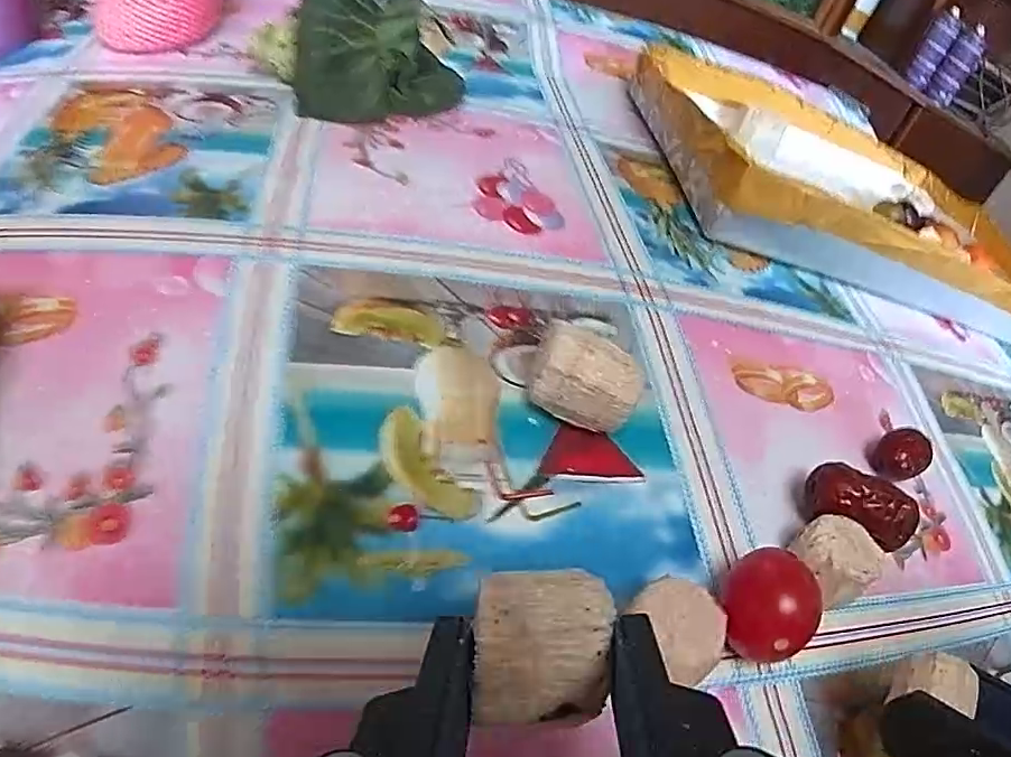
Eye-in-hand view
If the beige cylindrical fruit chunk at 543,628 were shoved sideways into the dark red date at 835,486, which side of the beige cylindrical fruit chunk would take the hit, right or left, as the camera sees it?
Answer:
Right
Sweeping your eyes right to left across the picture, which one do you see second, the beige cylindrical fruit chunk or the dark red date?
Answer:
The beige cylindrical fruit chunk
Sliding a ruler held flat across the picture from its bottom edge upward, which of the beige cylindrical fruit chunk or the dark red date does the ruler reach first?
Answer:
The beige cylindrical fruit chunk
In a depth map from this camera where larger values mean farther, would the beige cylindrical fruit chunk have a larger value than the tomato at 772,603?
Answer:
No
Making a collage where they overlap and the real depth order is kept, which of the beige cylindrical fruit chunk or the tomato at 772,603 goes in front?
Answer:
The beige cylindrical fruit chunk
